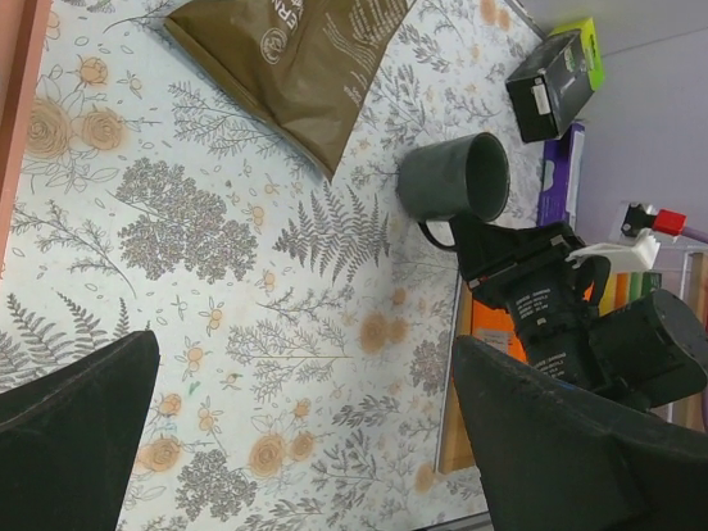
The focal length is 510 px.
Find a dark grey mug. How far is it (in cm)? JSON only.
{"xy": [453, 177], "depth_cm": 49.4}
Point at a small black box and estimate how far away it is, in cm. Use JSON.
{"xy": [550, 86], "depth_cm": 66.5}
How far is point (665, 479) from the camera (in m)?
0.061
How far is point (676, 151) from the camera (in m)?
0.715
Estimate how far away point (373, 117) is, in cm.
52.4
